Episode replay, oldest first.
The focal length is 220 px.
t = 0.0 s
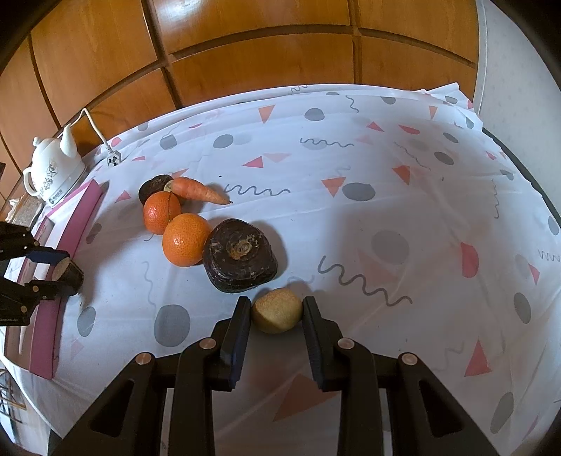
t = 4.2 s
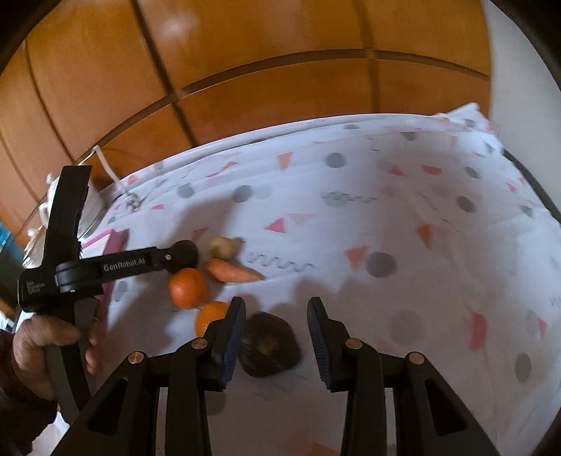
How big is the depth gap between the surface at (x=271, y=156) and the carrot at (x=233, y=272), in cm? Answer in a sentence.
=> I'd say 9.1 centimetres.
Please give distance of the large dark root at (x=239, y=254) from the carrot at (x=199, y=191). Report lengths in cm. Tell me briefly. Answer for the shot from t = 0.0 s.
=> About 8.9 centimetres apart.
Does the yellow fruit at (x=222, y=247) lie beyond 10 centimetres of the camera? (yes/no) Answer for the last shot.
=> Yes.
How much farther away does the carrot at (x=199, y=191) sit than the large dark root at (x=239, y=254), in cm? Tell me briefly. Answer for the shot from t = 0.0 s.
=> 5.2 centimetres farther.
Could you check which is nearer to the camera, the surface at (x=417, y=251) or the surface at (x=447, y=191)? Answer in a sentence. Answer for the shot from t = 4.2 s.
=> The surface at (x=417, y=251) is nearer the lens.
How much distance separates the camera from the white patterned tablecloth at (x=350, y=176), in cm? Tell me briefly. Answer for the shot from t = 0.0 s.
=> 20.0 centimetres.
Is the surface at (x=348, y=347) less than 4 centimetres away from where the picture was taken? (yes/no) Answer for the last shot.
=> No.
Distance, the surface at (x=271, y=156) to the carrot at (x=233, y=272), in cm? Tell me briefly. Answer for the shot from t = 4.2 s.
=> Looks like 18.2 centimetres.
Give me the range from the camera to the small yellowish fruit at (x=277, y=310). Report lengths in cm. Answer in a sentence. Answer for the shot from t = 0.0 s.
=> It's 11.0 centimetres away.
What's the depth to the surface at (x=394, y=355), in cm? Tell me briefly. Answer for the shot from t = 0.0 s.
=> About 9.9 centimetres.
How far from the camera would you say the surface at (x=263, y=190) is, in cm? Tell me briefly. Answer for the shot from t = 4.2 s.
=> Close to 29.4 centimetres.
